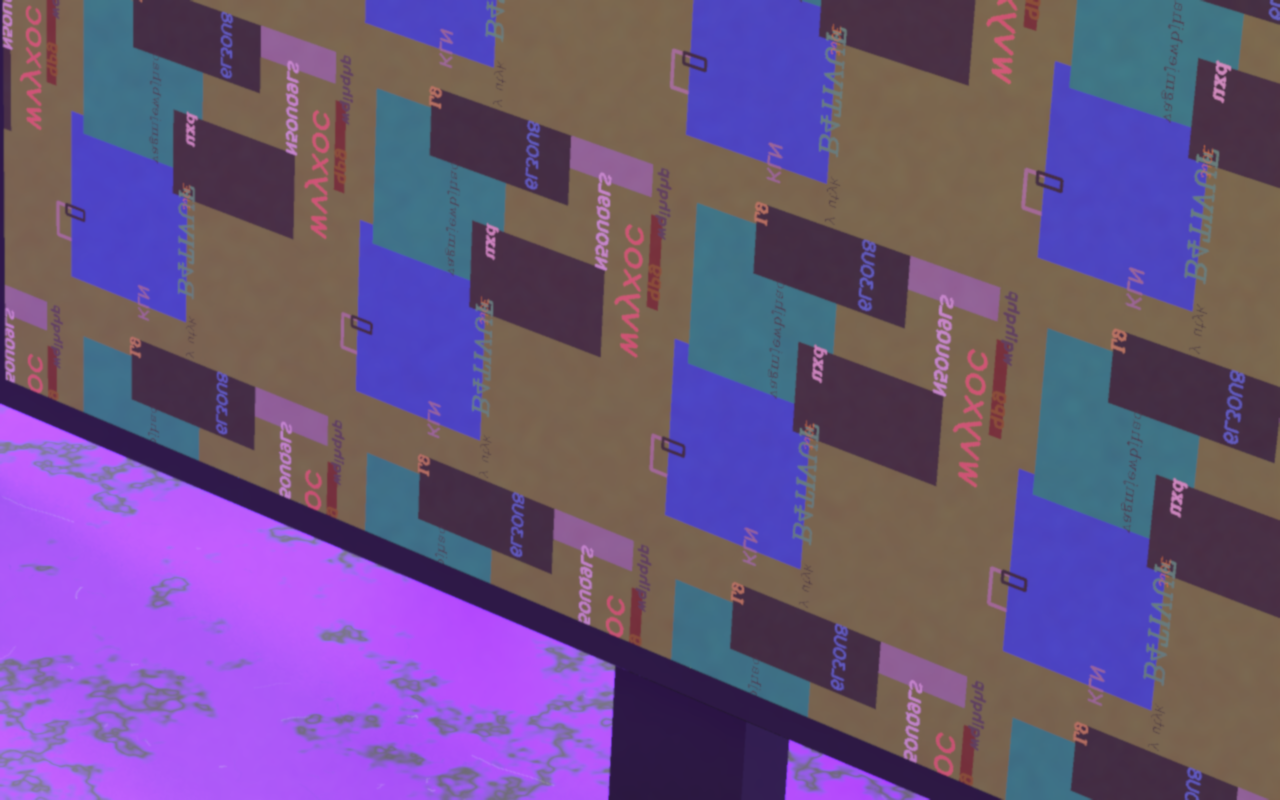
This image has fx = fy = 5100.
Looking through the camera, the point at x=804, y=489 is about 1.60 meters away.
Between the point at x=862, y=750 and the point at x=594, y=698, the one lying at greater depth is the point at x=594, y=698.
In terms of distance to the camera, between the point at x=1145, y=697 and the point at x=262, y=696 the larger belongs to the point at x=262, y=696.
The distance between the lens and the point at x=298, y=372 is 1.73 meters.
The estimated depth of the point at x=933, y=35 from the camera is 1.51 meters.
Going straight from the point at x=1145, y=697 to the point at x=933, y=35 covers 0.21 meters.
